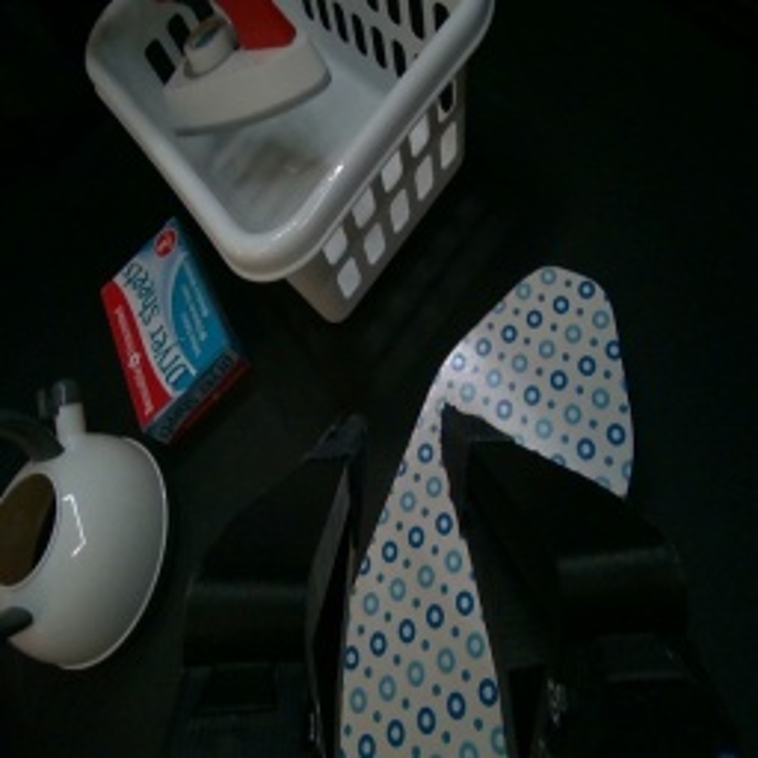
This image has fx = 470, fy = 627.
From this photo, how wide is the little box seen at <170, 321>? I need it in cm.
about 8.9 cm
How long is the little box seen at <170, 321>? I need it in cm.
about 13.0 cm
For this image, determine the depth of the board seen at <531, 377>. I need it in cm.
about 25.9 cm
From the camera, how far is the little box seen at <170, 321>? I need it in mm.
about 367 mm
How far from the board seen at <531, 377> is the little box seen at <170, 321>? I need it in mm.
about 275 mm
